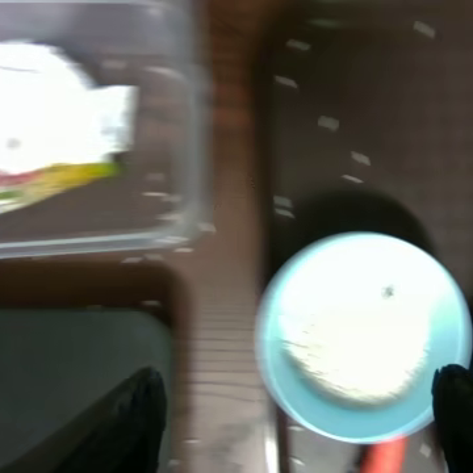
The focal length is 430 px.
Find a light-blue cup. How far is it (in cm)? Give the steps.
Position in the image: (344, 263)
Edge pixels: (303, 425), (417, 248)
Size in pixels = √((417 - 303)² + (425 - 248)²) = 211 px
Actual size ≈ 11.9 cm
Distance from the camera = focal length · actual size / size in pixels = 430 · 11.9 / 211 = 24.3 cm
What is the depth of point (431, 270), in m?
0.24
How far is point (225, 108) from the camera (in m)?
0.28
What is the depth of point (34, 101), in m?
0.25
